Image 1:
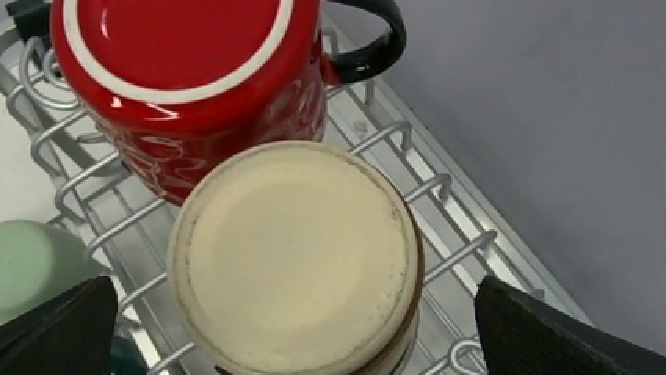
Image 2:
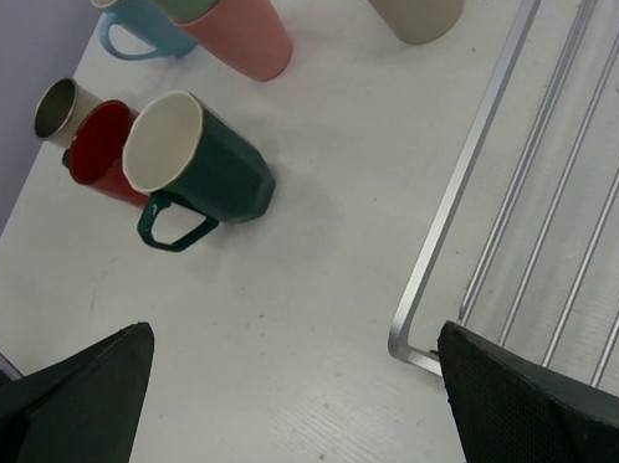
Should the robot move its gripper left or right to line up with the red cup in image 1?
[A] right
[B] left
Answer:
[B] left
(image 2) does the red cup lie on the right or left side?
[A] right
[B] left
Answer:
[B] left
